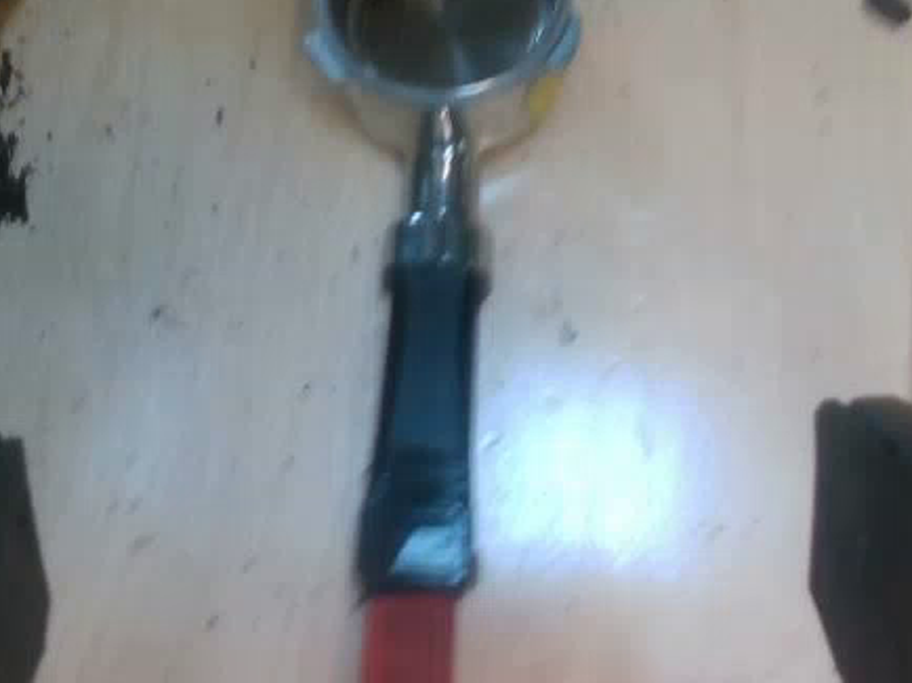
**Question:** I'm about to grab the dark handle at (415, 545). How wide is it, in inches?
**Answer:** approximately 0.8 in

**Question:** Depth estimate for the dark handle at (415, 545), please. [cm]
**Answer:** approximately 27.3 cm

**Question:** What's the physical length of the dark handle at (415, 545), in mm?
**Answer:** approximately 71 mm

